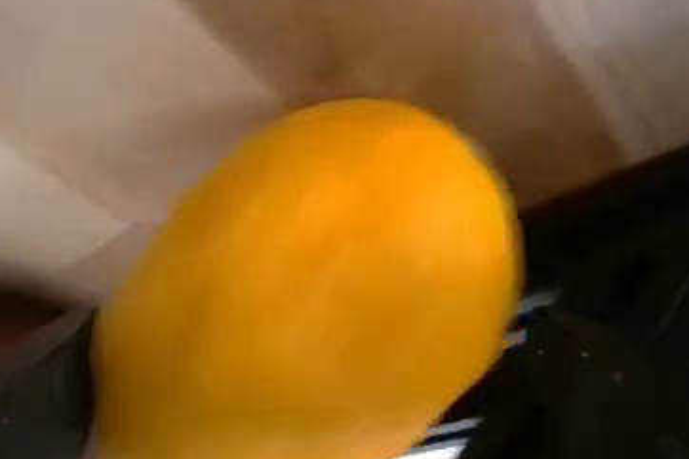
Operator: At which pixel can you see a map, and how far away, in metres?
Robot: Not in frame
